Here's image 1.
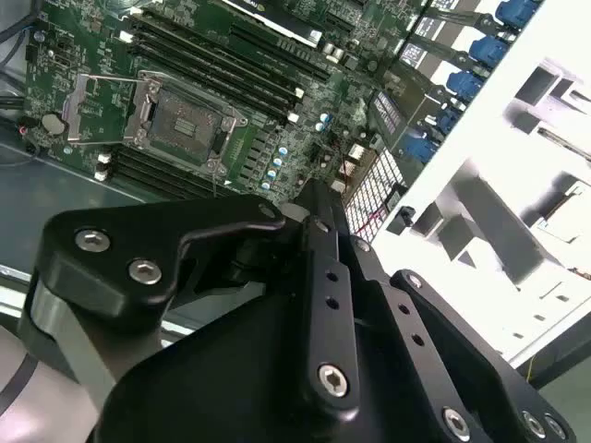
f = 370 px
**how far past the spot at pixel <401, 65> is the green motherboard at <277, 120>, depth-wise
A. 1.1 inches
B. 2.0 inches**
B

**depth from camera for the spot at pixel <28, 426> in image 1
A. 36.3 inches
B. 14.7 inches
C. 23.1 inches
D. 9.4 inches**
B

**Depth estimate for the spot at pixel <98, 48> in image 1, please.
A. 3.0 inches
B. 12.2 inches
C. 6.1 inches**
B

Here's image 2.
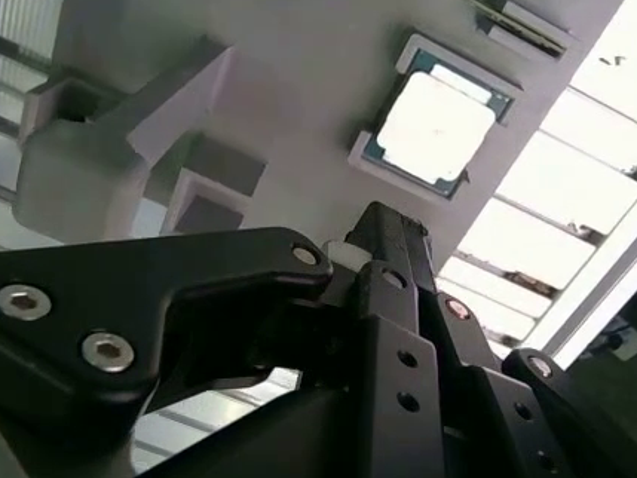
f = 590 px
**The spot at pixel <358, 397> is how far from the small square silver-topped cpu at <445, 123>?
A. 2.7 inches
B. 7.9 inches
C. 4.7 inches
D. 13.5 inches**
B

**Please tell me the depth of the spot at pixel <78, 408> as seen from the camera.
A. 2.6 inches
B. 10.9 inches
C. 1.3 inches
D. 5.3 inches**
A

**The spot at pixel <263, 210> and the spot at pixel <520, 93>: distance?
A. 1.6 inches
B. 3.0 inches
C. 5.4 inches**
C

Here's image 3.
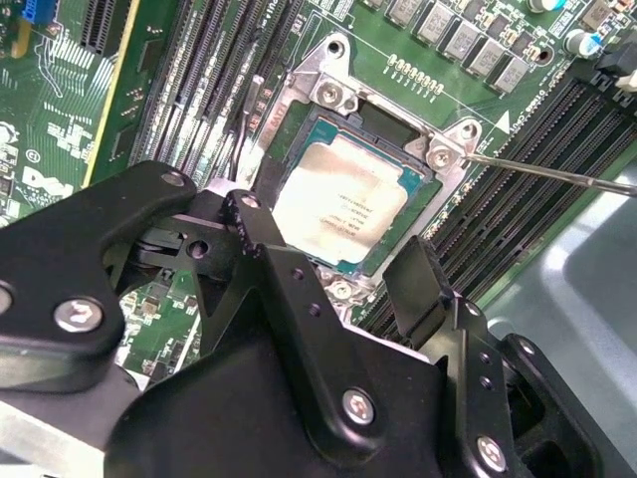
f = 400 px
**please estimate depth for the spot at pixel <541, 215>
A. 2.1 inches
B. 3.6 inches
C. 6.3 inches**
C

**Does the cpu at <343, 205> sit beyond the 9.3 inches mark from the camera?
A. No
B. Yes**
A

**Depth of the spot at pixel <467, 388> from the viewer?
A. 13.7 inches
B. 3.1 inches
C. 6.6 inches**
B

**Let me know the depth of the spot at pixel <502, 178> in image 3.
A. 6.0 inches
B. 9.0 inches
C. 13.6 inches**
A

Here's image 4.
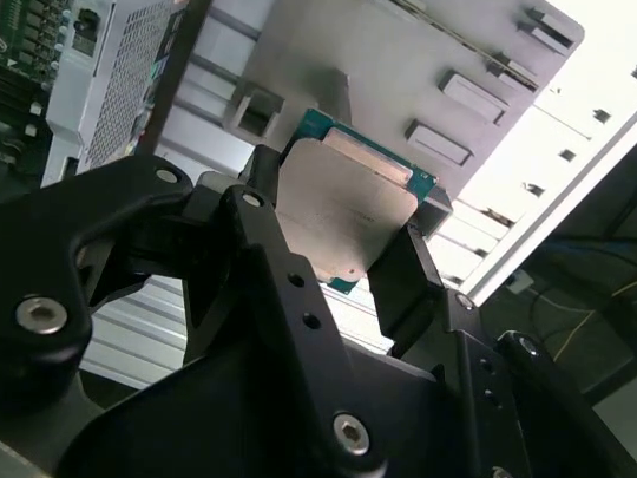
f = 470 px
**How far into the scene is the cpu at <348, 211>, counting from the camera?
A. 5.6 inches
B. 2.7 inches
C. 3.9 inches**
A

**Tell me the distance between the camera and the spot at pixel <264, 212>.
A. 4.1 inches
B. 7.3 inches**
A

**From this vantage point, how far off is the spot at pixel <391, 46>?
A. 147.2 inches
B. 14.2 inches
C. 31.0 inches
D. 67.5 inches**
B

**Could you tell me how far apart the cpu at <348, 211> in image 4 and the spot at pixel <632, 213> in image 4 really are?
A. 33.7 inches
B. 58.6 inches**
B

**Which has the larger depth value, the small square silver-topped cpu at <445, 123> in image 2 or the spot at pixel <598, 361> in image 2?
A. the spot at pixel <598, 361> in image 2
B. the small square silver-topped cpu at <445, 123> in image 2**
A

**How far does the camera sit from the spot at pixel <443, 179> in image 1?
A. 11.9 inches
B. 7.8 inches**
B

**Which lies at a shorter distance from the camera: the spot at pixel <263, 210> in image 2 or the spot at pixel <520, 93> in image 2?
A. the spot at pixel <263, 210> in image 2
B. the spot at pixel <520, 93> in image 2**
B

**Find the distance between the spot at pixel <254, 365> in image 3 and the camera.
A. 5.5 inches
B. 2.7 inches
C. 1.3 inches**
B

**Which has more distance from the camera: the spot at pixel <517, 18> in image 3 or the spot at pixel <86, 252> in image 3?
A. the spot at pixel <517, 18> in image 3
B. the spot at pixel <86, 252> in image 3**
A

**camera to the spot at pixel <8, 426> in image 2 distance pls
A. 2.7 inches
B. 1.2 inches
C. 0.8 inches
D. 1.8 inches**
A

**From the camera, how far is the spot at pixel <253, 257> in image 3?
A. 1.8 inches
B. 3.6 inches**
B

